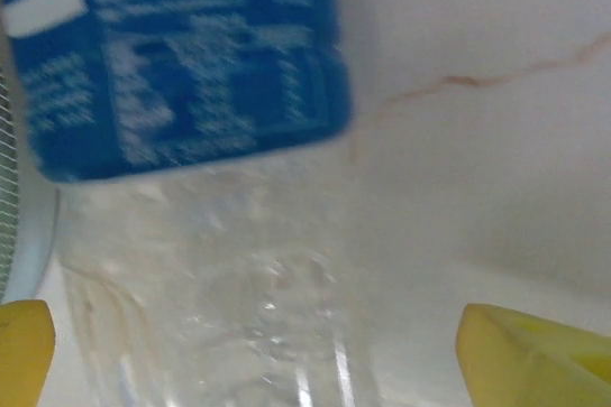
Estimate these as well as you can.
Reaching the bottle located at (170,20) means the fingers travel 1.2 centimetres to the left, 6.3 centimetres up and 0.7 centimetres back.
